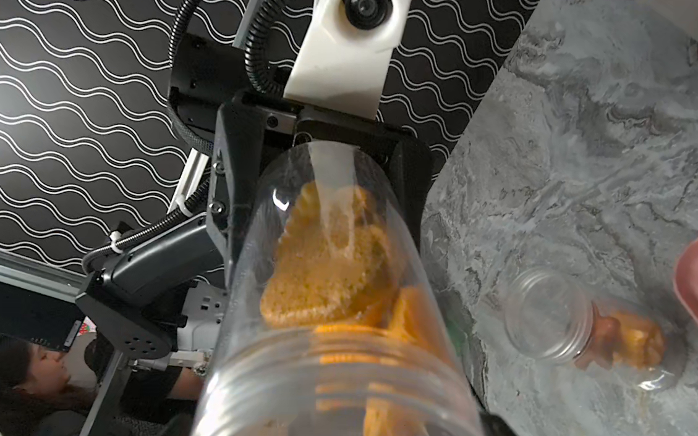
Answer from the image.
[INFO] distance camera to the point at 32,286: 68 cm.
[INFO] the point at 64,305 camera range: 79 cm.
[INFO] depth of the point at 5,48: 56 cm.
